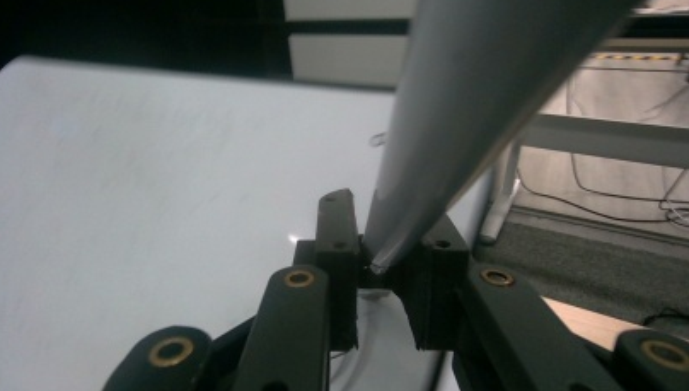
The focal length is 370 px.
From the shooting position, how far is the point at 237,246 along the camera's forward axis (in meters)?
0.15

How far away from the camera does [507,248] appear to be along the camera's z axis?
141.6cm

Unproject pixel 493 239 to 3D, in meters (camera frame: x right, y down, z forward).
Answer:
(0.583, 0.173, 1.446)

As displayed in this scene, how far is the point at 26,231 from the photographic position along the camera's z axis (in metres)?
0.21

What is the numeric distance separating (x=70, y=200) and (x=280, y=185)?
0.446ft

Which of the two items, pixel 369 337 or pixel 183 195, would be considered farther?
pixel 183 195

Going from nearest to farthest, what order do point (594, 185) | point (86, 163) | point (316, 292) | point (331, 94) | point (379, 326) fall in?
1. point (316, 292)
2. point (379, 326)
3. point (331, 94)
4. point (86, 163)
5. point (594, 185)

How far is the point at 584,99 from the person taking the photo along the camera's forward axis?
1.73m

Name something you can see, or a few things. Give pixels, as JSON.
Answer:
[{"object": "grey marker", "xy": [457, 123]}]

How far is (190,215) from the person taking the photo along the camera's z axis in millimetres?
164

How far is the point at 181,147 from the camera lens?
181 millimetres

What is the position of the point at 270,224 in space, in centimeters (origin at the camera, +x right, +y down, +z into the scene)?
(-2.9, 1.1, 14.5)

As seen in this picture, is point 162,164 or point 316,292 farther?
point 162,164

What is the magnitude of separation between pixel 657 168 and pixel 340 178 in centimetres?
211.9

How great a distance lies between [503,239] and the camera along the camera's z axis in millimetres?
1449

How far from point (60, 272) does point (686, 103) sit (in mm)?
2232

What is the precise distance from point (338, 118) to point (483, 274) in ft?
0.31

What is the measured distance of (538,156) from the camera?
183.8 centimetres
